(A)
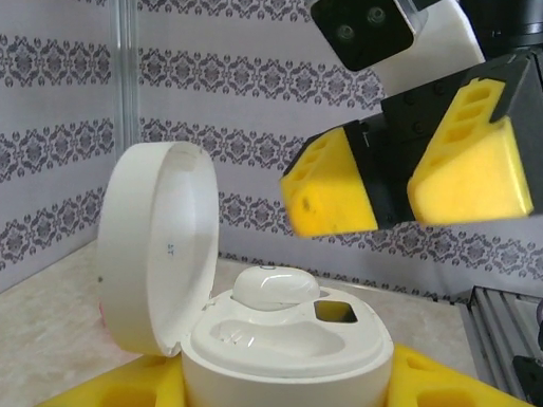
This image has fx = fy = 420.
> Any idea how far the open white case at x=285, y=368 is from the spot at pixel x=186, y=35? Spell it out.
Eighty-two centimetres.
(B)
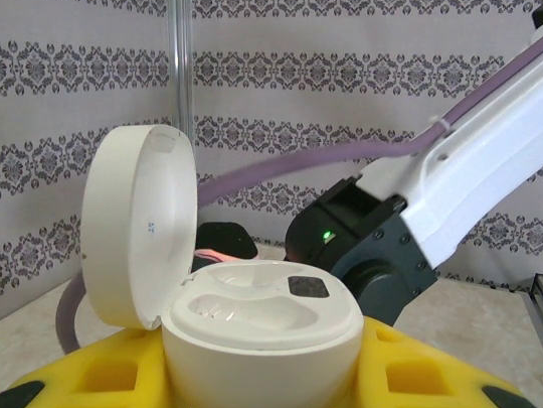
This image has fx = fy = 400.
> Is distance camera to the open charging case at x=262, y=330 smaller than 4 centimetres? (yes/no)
No.
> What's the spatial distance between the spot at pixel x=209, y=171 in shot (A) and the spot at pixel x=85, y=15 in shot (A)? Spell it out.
Seventy-seven centimetres.
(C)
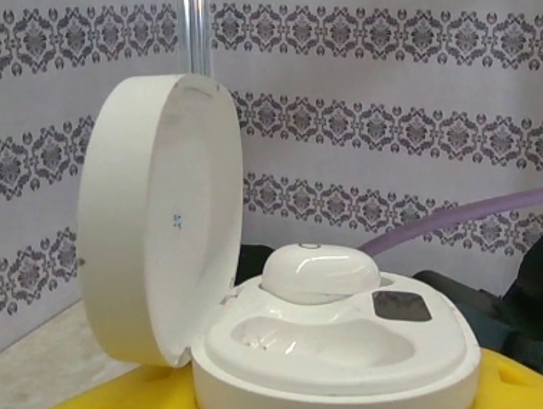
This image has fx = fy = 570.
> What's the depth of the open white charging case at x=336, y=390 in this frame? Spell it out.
Seven centimetres.
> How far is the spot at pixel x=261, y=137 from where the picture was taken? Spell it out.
Ninety-one centimetres.
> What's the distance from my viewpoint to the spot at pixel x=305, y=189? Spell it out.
Ninety-one centimetres.
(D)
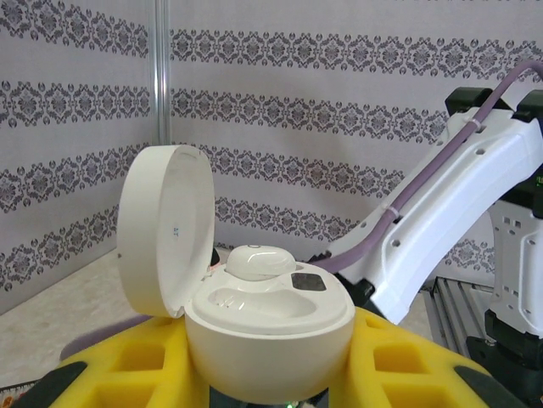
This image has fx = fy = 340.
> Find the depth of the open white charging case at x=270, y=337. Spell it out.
Six centimetres.
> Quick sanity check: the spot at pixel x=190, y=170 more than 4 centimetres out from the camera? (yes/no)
Yes.
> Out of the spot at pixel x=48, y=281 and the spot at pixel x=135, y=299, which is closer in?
The spot at pixel x=135, y=299.
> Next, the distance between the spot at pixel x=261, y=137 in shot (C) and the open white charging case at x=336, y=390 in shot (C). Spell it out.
Eighty-five centimetres.
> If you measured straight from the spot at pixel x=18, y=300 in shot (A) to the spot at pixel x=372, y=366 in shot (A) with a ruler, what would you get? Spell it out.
Seventy centimetres.
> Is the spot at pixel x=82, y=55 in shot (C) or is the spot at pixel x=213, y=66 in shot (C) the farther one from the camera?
The spot at pixel x=213, y=66 in shot (C).
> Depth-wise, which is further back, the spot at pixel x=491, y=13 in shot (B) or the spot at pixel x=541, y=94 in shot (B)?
The spot at pixel x=491, y=13 in shot (B).
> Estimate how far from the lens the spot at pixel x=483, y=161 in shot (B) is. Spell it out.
Twenty-three centimetres.
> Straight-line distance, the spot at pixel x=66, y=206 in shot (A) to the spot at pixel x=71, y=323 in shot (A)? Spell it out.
Twenty-six centimetres.
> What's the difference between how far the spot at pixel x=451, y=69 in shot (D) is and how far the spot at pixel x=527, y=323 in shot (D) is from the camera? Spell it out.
Twenty-six centimetres.
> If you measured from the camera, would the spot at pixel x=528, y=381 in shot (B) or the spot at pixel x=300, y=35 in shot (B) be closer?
The spot at pixel x=528, y=381 in shot (B).
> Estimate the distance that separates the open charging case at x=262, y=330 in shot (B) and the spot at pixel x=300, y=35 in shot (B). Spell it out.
Seventy-seven centimetres.
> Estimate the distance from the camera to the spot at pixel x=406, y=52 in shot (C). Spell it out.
Seventy-six centimetres.
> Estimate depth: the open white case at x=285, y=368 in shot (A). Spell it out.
Six centimetres.
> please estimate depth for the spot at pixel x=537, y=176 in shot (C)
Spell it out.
Seventy-three centimetres.
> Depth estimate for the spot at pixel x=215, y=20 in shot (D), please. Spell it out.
Seventy-six centimetres.
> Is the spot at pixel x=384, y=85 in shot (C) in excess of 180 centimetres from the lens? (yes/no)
No.
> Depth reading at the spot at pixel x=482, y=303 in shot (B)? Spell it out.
Sixty-three centimetres.
